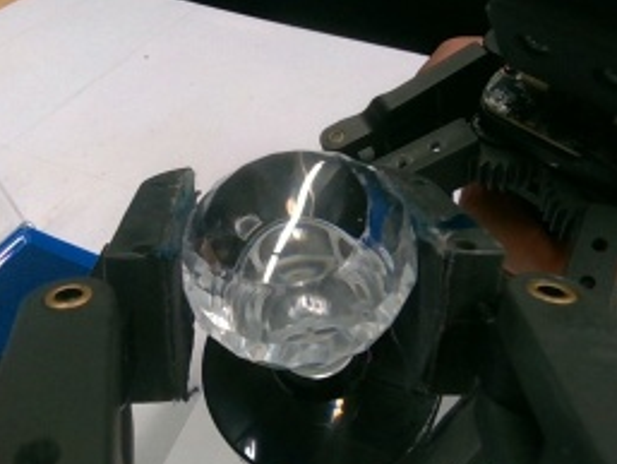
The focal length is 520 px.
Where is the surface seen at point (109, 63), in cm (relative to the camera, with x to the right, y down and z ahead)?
(-16.2, -13.7, 41.4)

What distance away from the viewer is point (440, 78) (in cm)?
15.5

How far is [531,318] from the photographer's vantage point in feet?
0.245

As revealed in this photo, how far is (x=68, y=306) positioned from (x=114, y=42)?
42.9 centimetres

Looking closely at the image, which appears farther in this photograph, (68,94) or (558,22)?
(68,94)

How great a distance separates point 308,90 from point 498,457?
37.6cm

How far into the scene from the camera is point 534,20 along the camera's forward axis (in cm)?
11.0

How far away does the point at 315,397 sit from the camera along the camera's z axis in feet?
0.321

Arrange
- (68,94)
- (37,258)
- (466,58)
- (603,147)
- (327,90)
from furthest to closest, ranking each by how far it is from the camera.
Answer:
(327,90) → (68,94) → (37,258) → (466,58) → (603,147)

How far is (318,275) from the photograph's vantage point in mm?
87

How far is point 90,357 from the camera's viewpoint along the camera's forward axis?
0.208ft

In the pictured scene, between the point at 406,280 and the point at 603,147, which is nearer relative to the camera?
the point at 406,280

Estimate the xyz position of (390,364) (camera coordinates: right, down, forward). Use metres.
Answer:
(0.015, 0.025, 0.100)

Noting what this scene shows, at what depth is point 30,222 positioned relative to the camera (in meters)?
0.251

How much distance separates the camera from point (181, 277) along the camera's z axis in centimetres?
8.6

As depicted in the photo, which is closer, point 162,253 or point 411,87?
point 162,253

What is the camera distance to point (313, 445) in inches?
3.74

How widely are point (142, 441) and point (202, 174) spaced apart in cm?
17.6

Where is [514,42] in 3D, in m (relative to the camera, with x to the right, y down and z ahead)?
(0.046, -0.043, 0.123)

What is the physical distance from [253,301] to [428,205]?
37mm

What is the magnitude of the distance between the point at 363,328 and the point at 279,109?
33.1cm

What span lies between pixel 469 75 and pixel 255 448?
0.119 m

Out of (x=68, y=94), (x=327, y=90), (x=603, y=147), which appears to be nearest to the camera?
(x=603, y=147)
